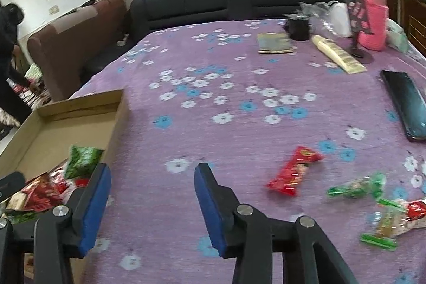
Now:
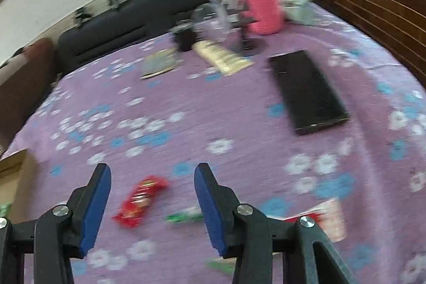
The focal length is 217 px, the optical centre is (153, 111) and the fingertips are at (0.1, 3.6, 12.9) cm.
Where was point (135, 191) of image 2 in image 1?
[293, 159]
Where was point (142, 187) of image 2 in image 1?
[300, 155]
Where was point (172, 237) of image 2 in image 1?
[326, 211]
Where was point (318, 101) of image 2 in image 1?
[421, 118]
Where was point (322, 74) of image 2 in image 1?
[422, 99]
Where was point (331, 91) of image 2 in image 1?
out of view
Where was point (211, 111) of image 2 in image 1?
[341, 101]
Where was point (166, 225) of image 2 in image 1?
[321, 199]
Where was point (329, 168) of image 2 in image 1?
out of view
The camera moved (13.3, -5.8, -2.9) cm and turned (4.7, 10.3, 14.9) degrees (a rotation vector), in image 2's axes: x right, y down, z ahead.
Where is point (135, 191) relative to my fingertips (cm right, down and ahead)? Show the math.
Match in image 1: (293, 159)
Lens distortion: too large to triangulate
Estimated depth ~ 22.7 cm
Right of the camera ~ -1.9 cm
Down from the camera ~ 8.8 cm
Offset = (right, down, depth) - fingertips = (-1.9, 8.8, 22.7) - (0.1, 3.6, 12.9) = (-2.0, 5.2, 9.8) cm
Would closing now pinch that exact spot? no
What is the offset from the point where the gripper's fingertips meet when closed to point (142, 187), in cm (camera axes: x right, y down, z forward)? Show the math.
Match in image 1: (300, 155)
Lens distortion: too large to triangulate
Estimated depth ~ 22.9 cm
Right of the camera ~ -1.1 cm
Down from the camera ~ 8.4 cm
Offset = (right, down, depth) - fingertips = (-1.1, 8.4, 22.9) - (0.1, 3.6, 12.9) = (-1.2, 4.8, 10.0) cm
Would closing now pinch that exact spot? no
